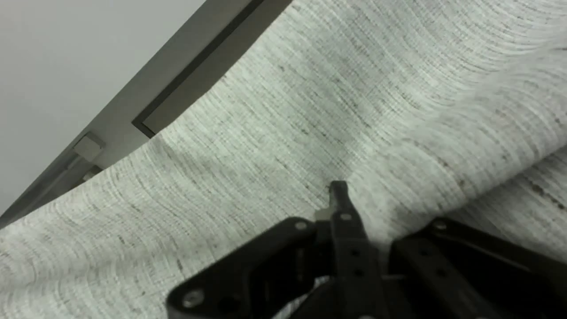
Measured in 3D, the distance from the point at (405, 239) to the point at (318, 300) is 3.8 cm.
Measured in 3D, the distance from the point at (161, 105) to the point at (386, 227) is 190.9 cm.
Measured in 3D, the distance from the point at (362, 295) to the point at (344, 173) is 10.3 cm.
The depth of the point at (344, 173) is 17.7 cm.
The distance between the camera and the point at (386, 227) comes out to 11.9 cm.
